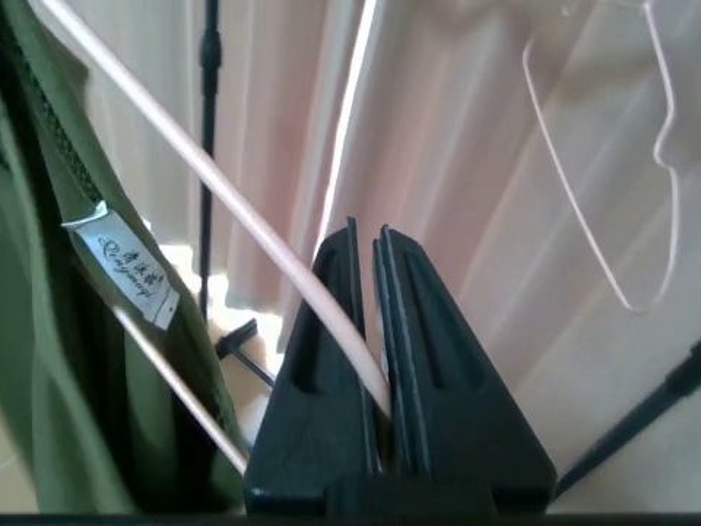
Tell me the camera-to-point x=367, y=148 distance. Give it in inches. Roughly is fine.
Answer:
Looks like 30 in.
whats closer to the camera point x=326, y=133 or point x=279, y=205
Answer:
The closer one is point x=326, y=133.
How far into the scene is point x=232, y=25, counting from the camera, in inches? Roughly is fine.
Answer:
32 in from the camera.
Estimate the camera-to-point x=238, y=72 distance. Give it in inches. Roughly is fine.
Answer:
Roughly 34 in from the viewpoint.
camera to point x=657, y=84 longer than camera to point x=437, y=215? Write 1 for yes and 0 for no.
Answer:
0
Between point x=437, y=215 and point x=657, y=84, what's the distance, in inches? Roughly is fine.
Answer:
Close to 13 in.
